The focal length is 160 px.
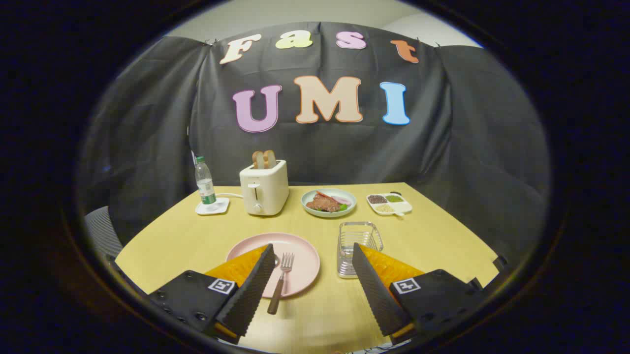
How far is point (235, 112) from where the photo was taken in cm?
73.0

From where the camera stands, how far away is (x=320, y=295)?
0.237 metres

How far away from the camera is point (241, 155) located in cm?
82.5

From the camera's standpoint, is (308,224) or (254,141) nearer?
(308,224)

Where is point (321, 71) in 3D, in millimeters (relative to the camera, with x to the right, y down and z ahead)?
(17, -694, 659)

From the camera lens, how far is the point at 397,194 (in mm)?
637

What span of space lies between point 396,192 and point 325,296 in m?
0.626

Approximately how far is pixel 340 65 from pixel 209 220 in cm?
104.5

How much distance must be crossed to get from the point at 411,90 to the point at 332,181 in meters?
0.816

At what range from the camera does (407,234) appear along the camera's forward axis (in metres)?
0.404

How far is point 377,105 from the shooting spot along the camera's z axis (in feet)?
2.420

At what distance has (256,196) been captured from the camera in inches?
18.99

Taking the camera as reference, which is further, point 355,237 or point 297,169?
point 297,169

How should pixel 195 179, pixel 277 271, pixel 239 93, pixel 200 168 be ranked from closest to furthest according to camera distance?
1. pixel 277 271
2. pixel 200 168
3. pixel 239 93
4. pixel 195 179

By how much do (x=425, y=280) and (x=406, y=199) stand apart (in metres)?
0.658

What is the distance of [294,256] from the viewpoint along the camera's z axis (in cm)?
34.0

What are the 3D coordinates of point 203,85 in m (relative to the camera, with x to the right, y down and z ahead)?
(-0.745, -0.726, 0.626)

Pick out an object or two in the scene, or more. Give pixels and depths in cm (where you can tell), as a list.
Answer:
- wire cutlery holder (358, 241)
- pink plate (302, 250): 35.3 cm
- yellow wooden table (433, 236): 37.6 cm
- fork (280, 282): 25.3 cm
